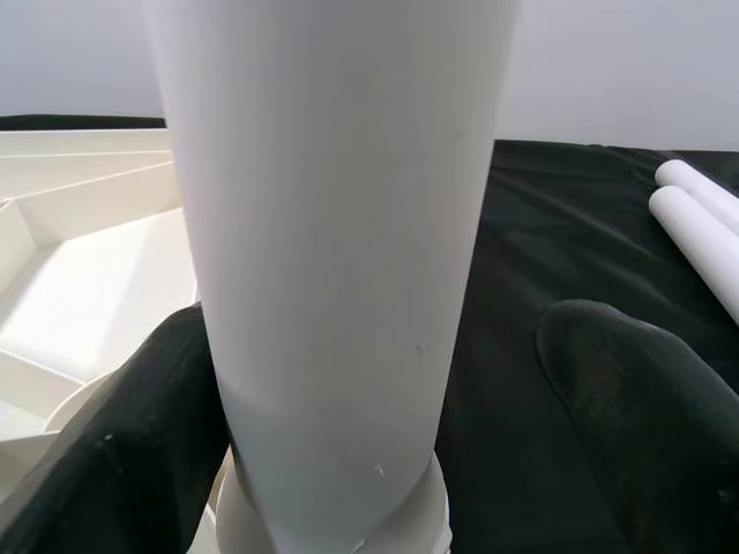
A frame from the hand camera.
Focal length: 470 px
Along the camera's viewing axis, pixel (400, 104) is 0.048 metres out.
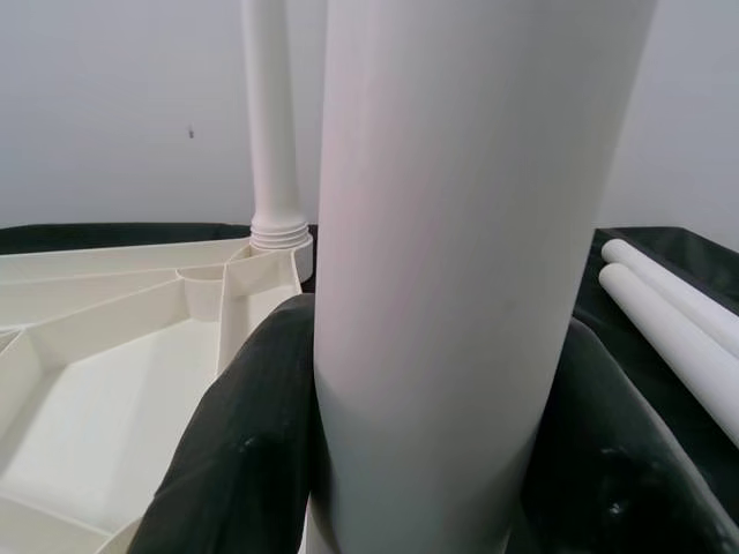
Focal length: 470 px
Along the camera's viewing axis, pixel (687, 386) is 0.254 metres out.
